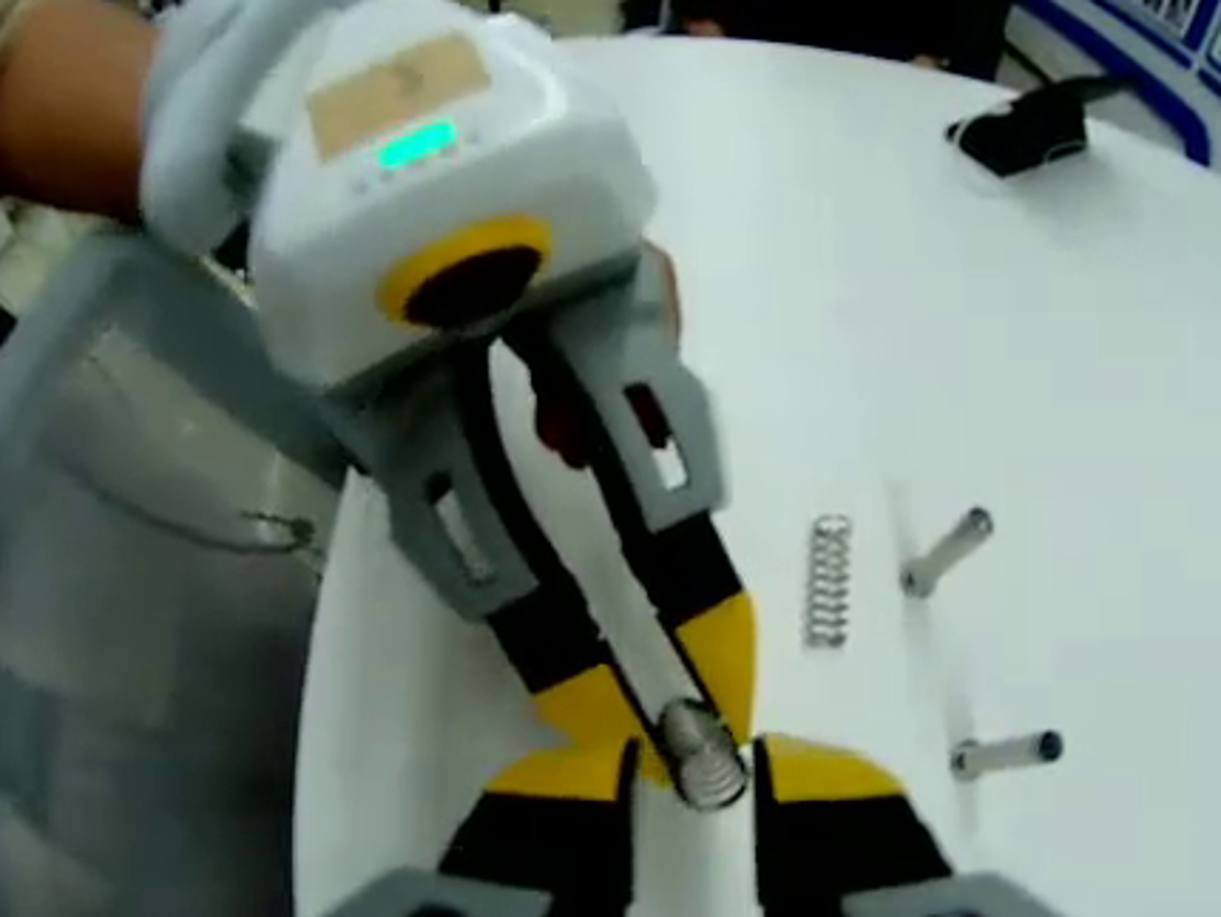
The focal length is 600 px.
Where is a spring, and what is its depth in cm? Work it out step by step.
Location: (830, 543)
Edges: (825, 646), (830, 516)
Size in pixels = sqrt((830 - 825)**2 + (646 - 516)**2) = 130 px
Actual size ~ 5.3 cm
Distance = focal length * actual size / size in pixels = 600 * 5.3 / 130 = 24.5 cm
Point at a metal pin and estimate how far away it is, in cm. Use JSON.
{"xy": [975, 529], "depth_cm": 18.5}
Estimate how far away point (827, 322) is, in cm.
30.8
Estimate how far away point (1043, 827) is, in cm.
17.9
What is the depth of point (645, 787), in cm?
18.8
